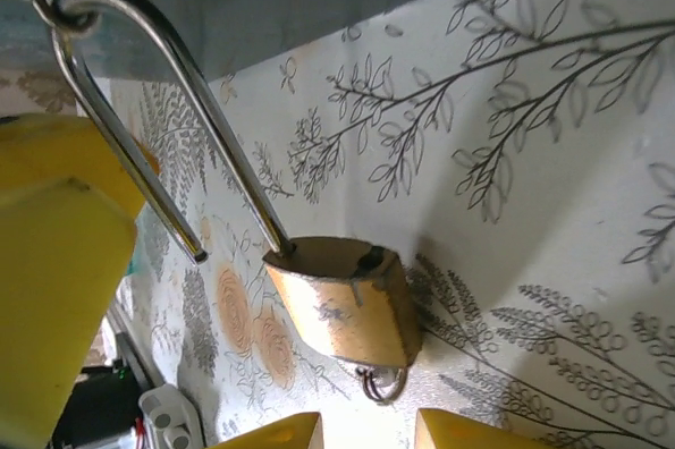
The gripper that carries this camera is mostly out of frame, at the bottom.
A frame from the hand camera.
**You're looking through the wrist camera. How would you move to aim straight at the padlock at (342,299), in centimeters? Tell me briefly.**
Just 0.6 cm left and 3.0 cm up.

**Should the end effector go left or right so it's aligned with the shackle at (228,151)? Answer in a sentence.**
I'd say left.

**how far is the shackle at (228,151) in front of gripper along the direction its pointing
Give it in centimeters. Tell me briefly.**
1.2 cm in the pointing direction.

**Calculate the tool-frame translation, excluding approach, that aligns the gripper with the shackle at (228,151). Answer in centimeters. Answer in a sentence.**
Move the gripper 2.6 cm left and 5.6 cm up.

